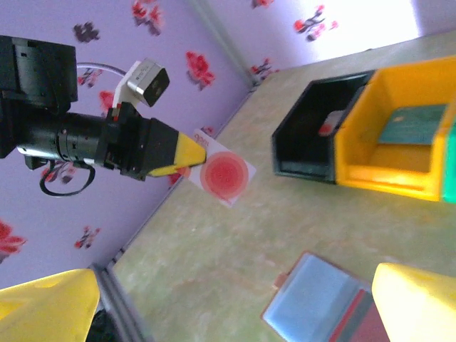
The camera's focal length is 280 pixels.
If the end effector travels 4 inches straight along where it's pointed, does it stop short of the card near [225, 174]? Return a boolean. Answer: True
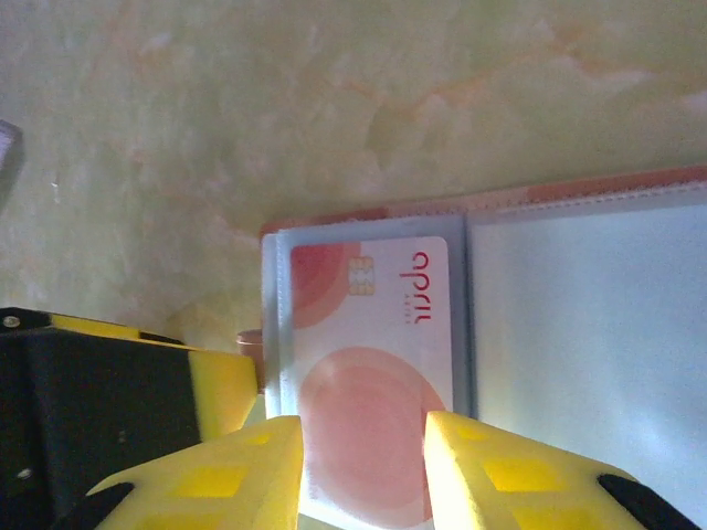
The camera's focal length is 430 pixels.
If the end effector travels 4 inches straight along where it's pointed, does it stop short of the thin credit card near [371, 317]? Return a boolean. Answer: False
